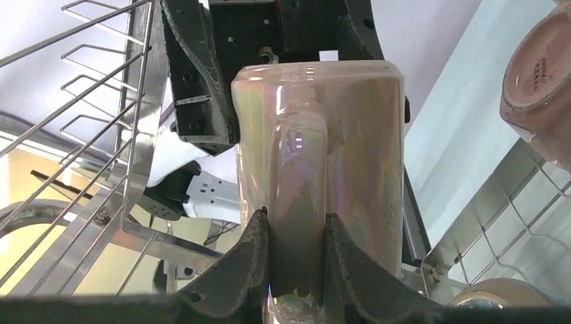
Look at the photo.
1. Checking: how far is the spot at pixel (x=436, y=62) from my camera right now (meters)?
0.783 m from the camera.
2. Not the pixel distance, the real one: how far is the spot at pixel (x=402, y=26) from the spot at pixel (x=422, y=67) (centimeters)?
Roughly 9.3 cm in a straight line.
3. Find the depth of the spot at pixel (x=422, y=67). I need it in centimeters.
It's 79.2 cm away.
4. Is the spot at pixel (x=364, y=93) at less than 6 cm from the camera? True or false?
False.
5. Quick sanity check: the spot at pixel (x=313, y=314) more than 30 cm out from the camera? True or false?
False.
